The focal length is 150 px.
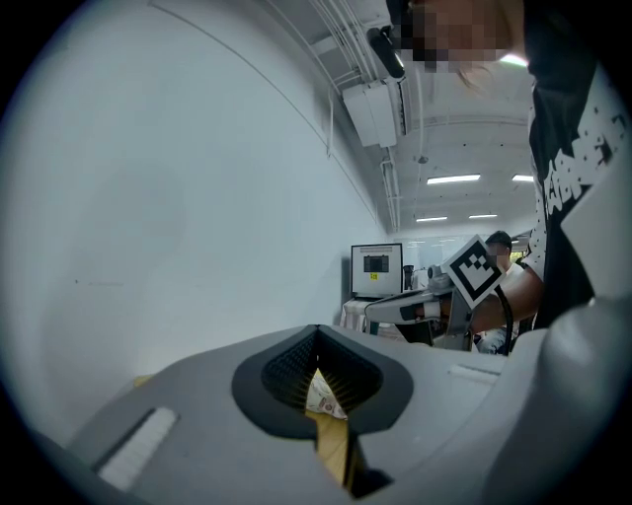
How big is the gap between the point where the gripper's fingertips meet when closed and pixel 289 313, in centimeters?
68.0

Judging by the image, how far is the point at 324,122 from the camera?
120.9 cm

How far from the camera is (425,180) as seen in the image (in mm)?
3464

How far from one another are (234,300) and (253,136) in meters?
0.707

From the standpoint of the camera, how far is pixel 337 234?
1298mm

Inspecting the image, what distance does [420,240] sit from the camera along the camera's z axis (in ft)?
17.488

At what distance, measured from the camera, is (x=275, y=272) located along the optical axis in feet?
2.158

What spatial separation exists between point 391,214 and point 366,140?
2.951m

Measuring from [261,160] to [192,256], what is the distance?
0.508m

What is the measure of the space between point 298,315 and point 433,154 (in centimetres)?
415.6

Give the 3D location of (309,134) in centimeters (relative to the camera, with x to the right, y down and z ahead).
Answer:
(-5.1, -90.5, 97.2)

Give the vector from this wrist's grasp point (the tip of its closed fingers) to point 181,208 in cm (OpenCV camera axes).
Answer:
(-40.3, -18.0, 22.8)

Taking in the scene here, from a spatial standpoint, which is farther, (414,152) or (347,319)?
(414,152)

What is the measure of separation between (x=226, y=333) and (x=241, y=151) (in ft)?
2.317

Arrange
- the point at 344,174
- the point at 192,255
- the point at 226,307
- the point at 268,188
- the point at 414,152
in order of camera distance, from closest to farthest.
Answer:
the point at 192,255 → the point at 226,307 → the point at 268,188 → the point at 344,174 → the point at 414,152

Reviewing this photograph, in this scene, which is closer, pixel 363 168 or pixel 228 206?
pixel 228 206

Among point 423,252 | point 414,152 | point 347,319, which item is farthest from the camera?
point 423,252

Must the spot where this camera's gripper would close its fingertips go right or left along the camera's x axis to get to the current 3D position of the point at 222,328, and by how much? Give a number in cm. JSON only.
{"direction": "left", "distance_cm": 32.6}

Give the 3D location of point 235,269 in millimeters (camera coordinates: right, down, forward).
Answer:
(-289, 65, 493)

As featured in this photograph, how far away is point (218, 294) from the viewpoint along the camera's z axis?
0.431 meters

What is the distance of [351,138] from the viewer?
7.085ft

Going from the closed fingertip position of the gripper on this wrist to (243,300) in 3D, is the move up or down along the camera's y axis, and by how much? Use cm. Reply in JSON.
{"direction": "down", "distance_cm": 12.8}

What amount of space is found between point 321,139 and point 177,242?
134.0cm

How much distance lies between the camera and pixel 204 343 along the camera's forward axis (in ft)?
1.190

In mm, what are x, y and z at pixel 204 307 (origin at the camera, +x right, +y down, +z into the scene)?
(-348, 174, 386)

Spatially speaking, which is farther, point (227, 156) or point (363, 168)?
point (363, 168)

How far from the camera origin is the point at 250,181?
55.5 cm
